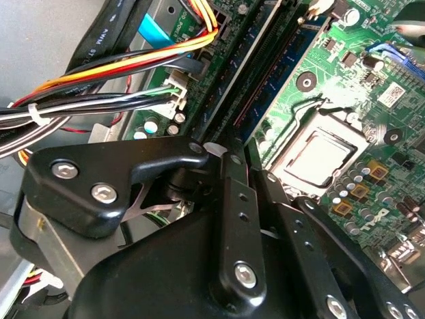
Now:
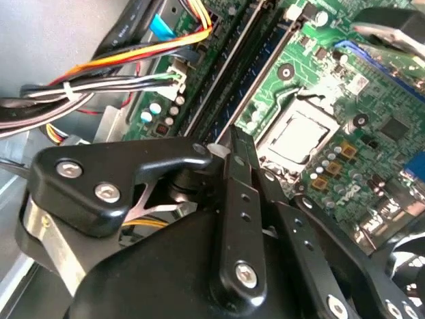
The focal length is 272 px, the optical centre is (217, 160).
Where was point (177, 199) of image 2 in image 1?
moved
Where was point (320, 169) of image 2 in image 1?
[345, 193]
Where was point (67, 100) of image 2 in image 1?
[36, 124]
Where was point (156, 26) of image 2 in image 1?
[148, 30]
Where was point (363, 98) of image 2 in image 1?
[397, 110]
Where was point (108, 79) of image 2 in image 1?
[88, 98]
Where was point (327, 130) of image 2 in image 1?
[354, 148]
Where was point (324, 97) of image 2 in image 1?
[351, 110]
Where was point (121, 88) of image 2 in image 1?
[105, 109]
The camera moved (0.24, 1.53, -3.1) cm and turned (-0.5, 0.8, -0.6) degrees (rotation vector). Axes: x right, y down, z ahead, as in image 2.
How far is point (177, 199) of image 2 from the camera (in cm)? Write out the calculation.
Match in image 1: it moved, so can't triangulate
Depth ≈ 11.5 cm
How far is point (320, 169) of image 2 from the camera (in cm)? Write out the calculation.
Match in image 1: (345, 193)
Lens distortion: small
Corrected for the turn = (345, 193) rotated by (0.5, -0.8, 0.6) degrees = (340, 192)
Parallax in y = 192 - 169 = 23 px
Pixels from centre = 192 - 160 = 32 px
Depth = (focal length × move down - pixels from centre × move ahead) / parallax = (272 × 1.53 - 32 × (-3.1)) / 23 = (416.16 - (-99.2)) / 23 = 515.36 / 23 = 22.4 cm
